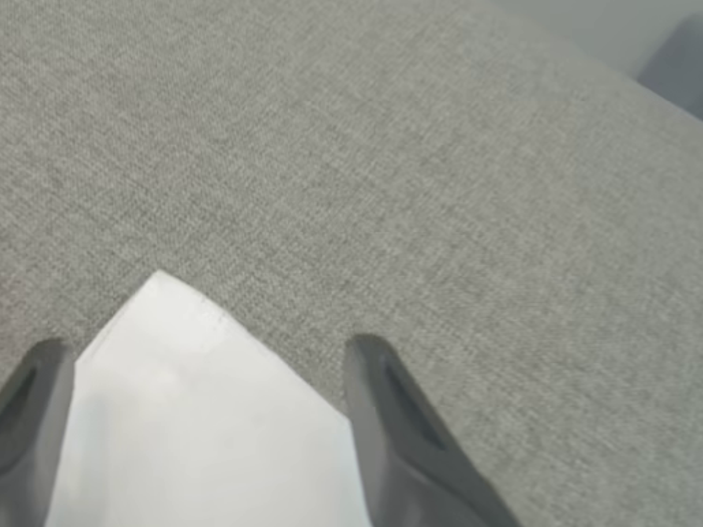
Work out how far the spot at (321, 489) is from the camera's viewpoint. Use centimeters. Round it. Answer: 12 cm.
How far back from the lens is the spot at (197, 14) in centimeters? Round it. Answer: 18 cm.
Which one is closer up, the spot at (284, 271) or the spot at (677, 97)? Answer: The spot at (284, 271).
how far is it the spot at (197, 14) to the spot at (677, 97)
Use centimeters. Round it. Answer: 39 cm.
Between the spot at (580, 238) and the spot at (578, 436), which is at greater depth? Answer: The spot at (580, 238).
what's the real distance the spot at (321, 489) to the spot at (661, 329)
Use centimeters. Round it. Answer: 9 cm.
Are the camera and the spot at (661, 329) separated by more than 10 cm? True or false? Answer: True.
